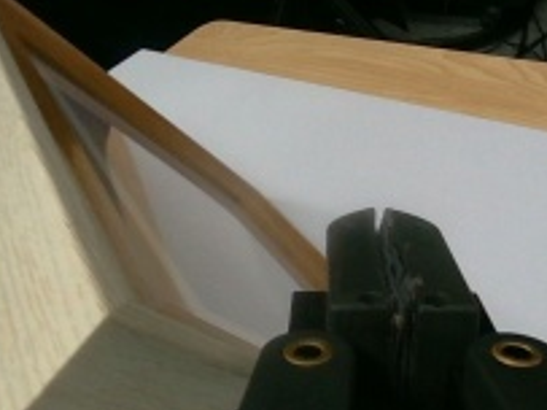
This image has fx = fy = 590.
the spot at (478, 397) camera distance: 0.07m.
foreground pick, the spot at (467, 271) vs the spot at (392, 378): The spot at (392, 378).
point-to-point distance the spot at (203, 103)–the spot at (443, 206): 0.25m.
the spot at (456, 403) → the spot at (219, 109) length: 0.43m.
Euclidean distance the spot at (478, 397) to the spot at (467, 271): 0.23m.
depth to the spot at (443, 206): 0.32m.
